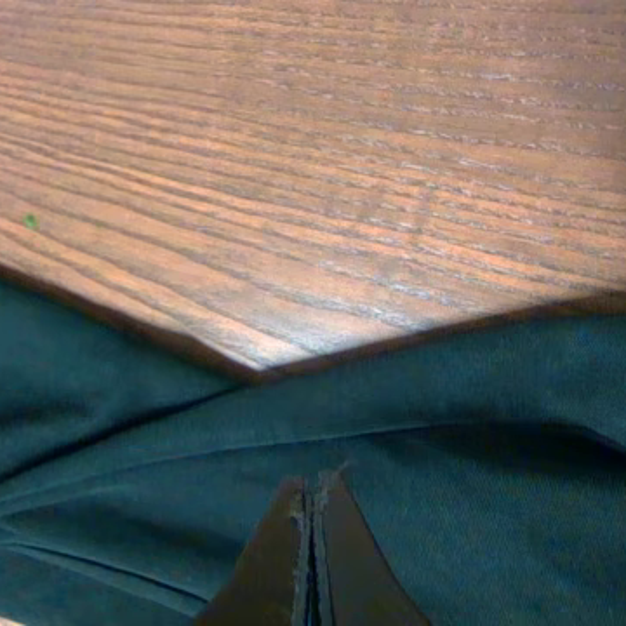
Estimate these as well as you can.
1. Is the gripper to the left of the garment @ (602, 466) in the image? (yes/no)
Yes
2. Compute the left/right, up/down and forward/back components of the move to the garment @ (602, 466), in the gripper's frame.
Right 4.1 inches, then down 2.6 inches, then forward 3.6 inches
